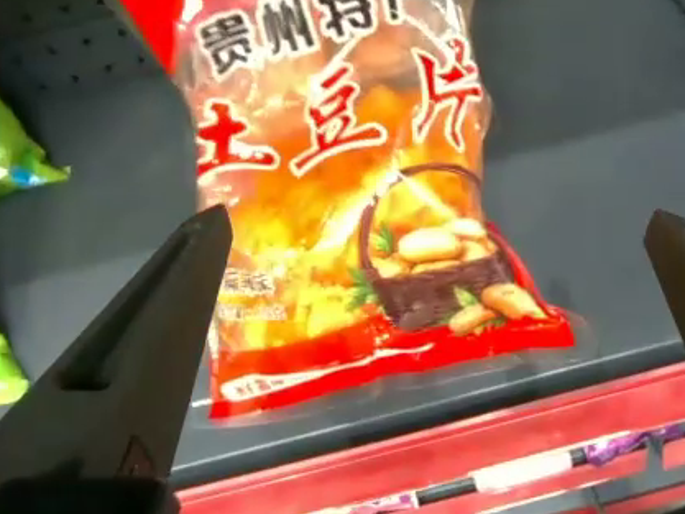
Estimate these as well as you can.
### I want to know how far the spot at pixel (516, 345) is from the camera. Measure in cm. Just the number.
26.2

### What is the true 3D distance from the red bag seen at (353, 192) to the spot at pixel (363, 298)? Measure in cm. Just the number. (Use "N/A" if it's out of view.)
4.7

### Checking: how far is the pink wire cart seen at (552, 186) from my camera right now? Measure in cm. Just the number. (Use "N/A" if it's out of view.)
N/A

